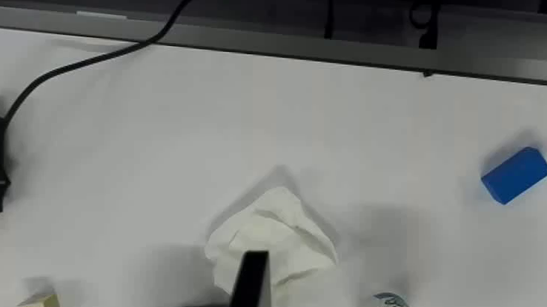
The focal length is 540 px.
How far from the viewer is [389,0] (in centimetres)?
87.7

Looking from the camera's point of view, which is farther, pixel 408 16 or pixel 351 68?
pixel 408 16

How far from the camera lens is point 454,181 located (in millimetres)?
582

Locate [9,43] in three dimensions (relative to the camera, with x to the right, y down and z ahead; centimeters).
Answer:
(-28.2, -11.7, 62.1)

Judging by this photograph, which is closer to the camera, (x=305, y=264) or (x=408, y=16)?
(x=305, y=264)

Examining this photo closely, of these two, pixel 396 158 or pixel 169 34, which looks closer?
pixel 396 158

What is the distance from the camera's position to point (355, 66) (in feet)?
1.910

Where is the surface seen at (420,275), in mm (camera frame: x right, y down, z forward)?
(167, 139, 597)

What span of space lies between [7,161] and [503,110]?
0.550 metres

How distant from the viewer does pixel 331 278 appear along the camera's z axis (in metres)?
0.609

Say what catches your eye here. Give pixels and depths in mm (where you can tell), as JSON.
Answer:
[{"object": "crumpled white tissue", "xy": [275, 231], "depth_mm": 607}, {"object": "blue block", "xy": [516, 176], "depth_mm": 552}, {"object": "cable", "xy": [60, 72]}]

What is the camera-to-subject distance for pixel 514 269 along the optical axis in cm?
58.4

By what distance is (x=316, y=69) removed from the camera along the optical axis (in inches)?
23.12

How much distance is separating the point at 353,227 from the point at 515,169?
0.183m

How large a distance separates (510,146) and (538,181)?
0.049 m

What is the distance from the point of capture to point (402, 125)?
1.911ft

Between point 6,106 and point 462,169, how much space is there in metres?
0.506

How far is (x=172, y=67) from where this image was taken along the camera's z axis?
0.605 m
